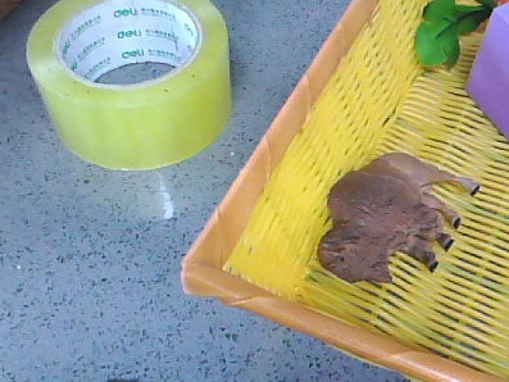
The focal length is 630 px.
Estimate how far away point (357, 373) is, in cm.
28.8
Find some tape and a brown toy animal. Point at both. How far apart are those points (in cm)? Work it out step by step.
Tape: pixel (153, 123), depth ≈ 33.3 cm
Brown toy animal: pixel (386, 210), depth ≈ 29.1 cm
Difference across the image ≈ 12.5 cm
Depth difference = 33.3 − 29.1 = 4.2 cm
Straight-line distance = √(difference across the image² + depth difference²) = √(12.5² + 4.2²) = 13.2 cm
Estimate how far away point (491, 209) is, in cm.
32.6
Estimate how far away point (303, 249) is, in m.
0.292
